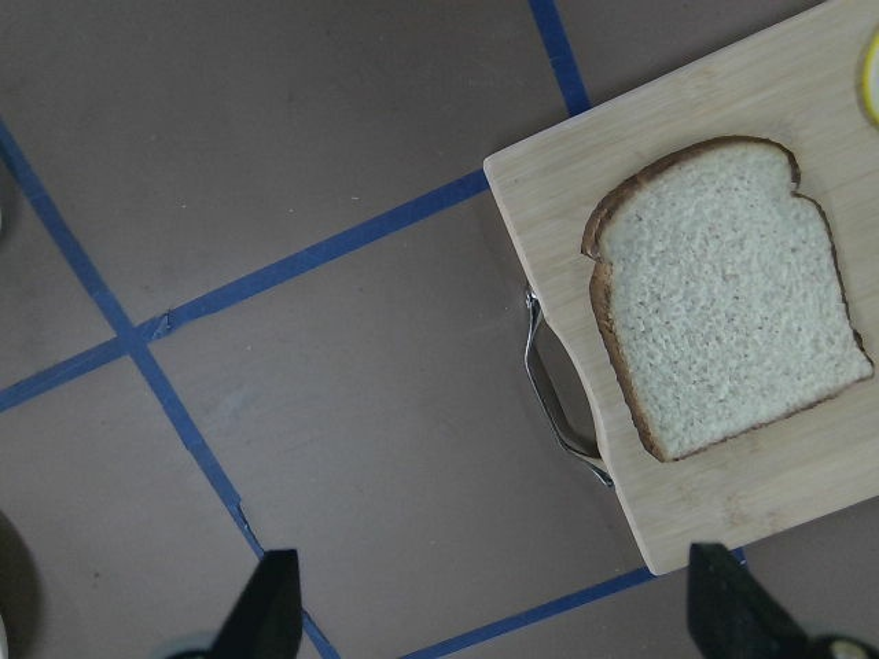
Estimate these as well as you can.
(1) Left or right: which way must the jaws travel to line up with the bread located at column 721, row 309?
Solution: right
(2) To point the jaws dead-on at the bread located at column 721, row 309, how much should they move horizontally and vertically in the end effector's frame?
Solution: Move 11.3 cm right and 5.6 cm up.
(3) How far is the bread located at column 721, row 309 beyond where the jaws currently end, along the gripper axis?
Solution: 13.0 cm in the pointing direction.
